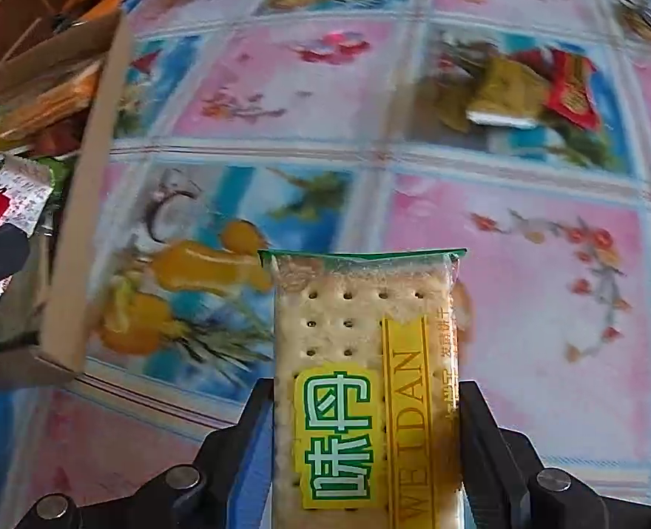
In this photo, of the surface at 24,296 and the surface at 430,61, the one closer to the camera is the surface at 24,296.
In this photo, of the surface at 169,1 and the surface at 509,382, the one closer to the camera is the surface at 509,382.
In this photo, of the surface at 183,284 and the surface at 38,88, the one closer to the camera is the surface at 183,284.
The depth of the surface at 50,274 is 19 centimetres.
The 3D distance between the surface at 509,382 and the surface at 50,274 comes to 21 centimetres.
